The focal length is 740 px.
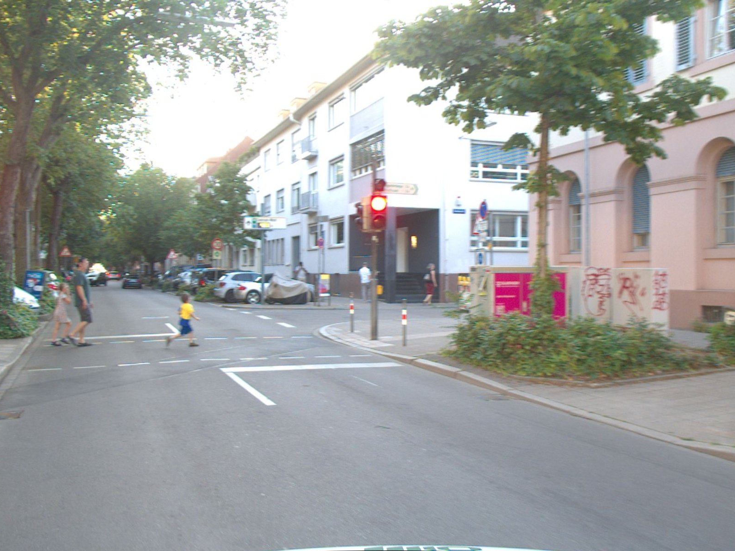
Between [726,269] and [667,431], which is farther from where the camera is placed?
[726,269]

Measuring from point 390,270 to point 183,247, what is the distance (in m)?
22.5

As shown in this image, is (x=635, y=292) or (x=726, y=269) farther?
(x=726, y=269)

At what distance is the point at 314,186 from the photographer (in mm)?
44465

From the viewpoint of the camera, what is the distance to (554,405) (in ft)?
30.1

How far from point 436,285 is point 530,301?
17.8m

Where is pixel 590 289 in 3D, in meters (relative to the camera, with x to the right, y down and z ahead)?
(4.53, 0.28, 14.94)

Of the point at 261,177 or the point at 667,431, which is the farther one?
the point at 261,177

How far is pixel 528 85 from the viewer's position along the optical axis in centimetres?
994

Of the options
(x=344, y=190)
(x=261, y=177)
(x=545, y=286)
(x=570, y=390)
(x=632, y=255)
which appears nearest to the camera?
(x=570, y=390)

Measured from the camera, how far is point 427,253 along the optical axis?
34.7 metres

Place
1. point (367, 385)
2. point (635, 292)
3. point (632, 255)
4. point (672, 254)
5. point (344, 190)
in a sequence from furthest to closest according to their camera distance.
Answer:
point (344, 190) → point (632, 255) → point (672, 254) → point (635, 292) → point (367, 385)

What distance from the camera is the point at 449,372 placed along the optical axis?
1187 cm

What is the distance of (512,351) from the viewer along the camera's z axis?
11.2 metres

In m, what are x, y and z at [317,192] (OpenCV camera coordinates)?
(-2.93, -4.64, 43.42)

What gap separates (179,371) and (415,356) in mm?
4173

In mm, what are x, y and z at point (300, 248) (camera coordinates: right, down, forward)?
(-4277, -1673, 47520)

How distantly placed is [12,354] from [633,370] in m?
11.4

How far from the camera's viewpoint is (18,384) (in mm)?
11001

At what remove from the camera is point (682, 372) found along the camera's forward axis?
1072 cm

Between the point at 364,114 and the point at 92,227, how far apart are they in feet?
92.4

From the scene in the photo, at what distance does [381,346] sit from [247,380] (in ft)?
17.1

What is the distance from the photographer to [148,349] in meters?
15.4
